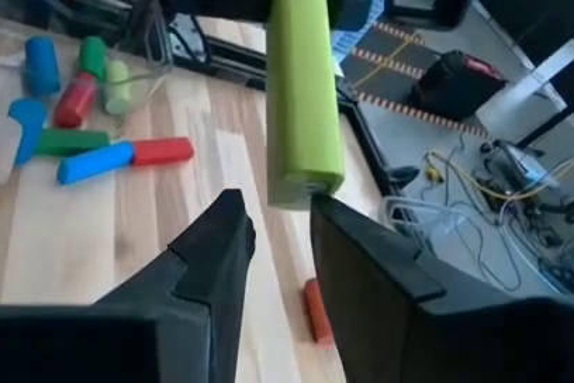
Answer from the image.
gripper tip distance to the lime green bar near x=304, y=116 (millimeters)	23
